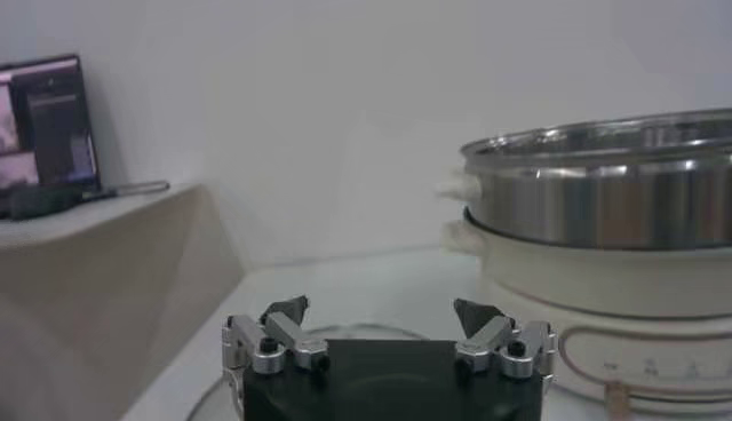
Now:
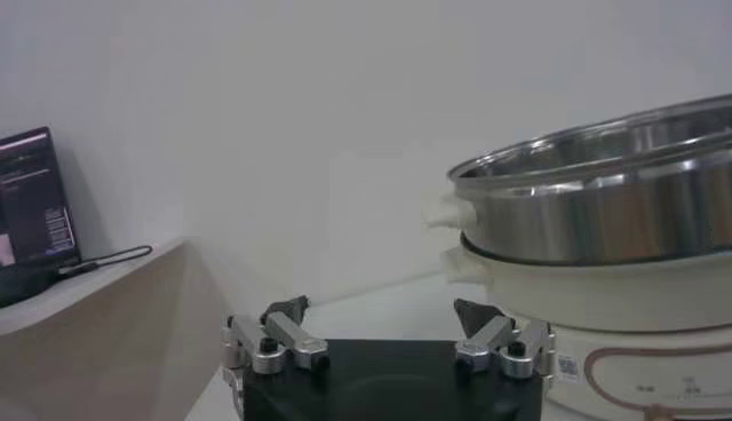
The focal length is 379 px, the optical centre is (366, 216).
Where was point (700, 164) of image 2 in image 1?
[699, 165]
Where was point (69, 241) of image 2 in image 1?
[90, 168]
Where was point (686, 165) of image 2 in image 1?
[687, 165]
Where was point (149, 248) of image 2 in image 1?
[166, 185]
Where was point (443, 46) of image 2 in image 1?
[477, 22]
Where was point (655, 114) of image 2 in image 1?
[670, 119]
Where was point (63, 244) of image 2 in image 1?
[85, 169]
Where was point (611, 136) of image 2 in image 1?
[624, 134]
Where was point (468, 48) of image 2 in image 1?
[502, 27]
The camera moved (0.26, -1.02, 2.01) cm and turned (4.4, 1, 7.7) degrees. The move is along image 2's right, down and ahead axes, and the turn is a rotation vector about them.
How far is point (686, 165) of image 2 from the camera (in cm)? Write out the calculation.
Match in image 1: (687, 165)
Lens distortion: small
With the camera's turn undone = (687, 165) rotated by (-4.4, -1, -7.7) degrees = (665, 154)
Shift in x = 665 - 686 = -21 px
Pixels from centre = 665 - 366 = 299 px
Depth = (focal length * move right - pixels from centre * move ahead) / shift = (379 * 0.26 - 299 * 2.01) / (-21) = (98.54 - 600.99) / (-21) = -502.45 / (-21) = 23.9 cm
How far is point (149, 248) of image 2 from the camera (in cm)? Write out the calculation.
Match in image 1: (166, 185)
Lens distortion: small
With the camera's turn undone = (166, 185) rotated by (-4.4, -1, -7.7) degrees = (157, 242)
Shift in x = 157 - 149 = 8 px, too small to triangulate
Estimated depth ~ 59.9 cm
